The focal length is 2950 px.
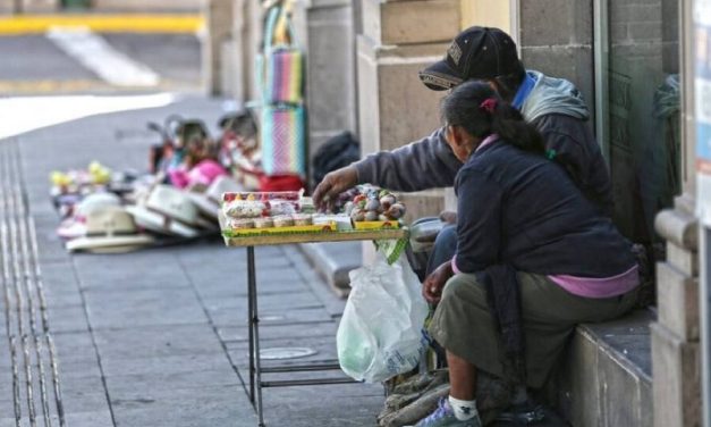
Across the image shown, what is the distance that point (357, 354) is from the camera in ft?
36.7

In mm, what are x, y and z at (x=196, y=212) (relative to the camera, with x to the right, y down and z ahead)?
(-1051, -4, 19546)

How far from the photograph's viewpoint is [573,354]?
10.8 metres

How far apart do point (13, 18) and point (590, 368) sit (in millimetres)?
51746

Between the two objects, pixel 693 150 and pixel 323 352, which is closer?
pixel 693 150

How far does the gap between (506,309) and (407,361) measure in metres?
0.94

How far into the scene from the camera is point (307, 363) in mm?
12682

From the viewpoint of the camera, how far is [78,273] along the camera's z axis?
17940 mm

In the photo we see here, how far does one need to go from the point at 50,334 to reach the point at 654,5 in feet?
14.4

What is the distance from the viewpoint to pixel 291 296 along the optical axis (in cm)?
1632

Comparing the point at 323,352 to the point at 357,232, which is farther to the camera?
the point at 323,352

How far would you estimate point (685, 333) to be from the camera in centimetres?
861

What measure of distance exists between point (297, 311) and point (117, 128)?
18.2 m

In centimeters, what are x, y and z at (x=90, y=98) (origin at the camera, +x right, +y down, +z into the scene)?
(-368, -159, 4090)

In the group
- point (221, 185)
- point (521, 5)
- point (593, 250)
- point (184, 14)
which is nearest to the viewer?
point (593, 250)

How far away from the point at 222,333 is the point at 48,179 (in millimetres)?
11273

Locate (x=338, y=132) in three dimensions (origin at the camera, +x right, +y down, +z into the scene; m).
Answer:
(-0.12, -0.56, 20.38)

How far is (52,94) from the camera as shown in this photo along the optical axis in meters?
41.9

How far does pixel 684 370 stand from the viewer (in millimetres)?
8592

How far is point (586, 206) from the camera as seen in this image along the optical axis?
34.2 feet

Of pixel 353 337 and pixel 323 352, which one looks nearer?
pixel 353 337

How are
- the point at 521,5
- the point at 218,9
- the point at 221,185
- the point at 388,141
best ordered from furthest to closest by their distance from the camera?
the point at 218,9 > the point at 221,185 > the point at 388,141 > the point at 521,5

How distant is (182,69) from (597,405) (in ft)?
132
